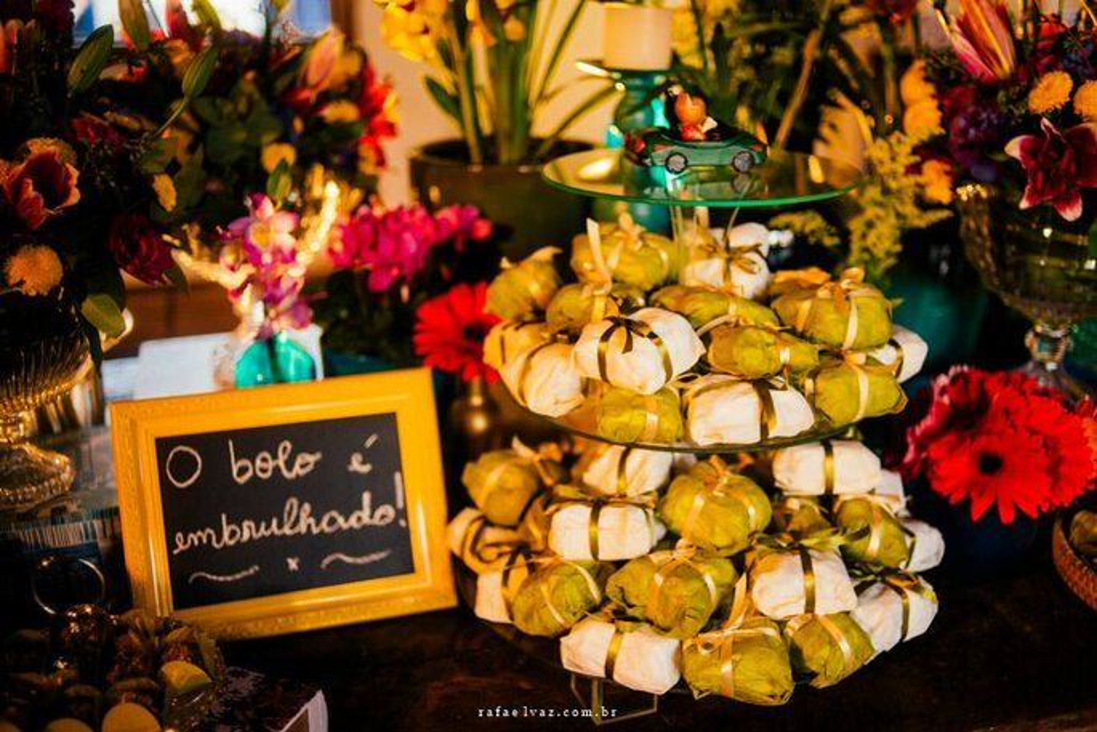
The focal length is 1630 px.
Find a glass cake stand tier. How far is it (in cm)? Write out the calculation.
Location: (705, 181)
Endpoints: (545, 178), (862, 181)
Size in pixels = sqrt((862 - 545)**2 + (181 - 178)**2) = 317 px
True size ~ 19.8 cm
Distance from the camera = focal length * true size / size in pixels = 1630 * 19.8 / 317 = 101.8 cm
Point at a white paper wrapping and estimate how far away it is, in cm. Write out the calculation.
Location: (642, 351)
Endpoints: (575, 361), (702, 343)
Size in pixels = sqrt((702 - 575)**2 + (361 - 343)**2) = 128 px
True size ~ 7.5 cm
Distance from the camera = focal length * true size / size in pixels = 1630 * 7.5 / 128 = 95.5 cm
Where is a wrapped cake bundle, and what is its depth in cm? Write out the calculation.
Location: (675, 590)
Endpoints: (606, 591), (734, 585)
Size in pixels = sqrt((734 - 606)**2 + (591 - 585)**2) = 128 px
True size ~ 7.6 cm
Distance from the camera = focal length * true size / size in pixels = 1630 * 7.6 / 128 = 96.8 cm
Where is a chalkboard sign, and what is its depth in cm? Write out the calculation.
Location: (284, 505)
Endpoints: (120, 508), (444, 498)
Size in pixels = sqrt((444 - 120)**2 + (508 - 498)**2) = 324 px
True size ~ 20.8 cm
Distance from the camera = focal length * true size / size in pixels = 1630 * 20.8 / 324 = 104.6 cm
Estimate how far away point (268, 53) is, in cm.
122.2
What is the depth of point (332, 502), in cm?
105.5
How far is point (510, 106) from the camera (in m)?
1.25
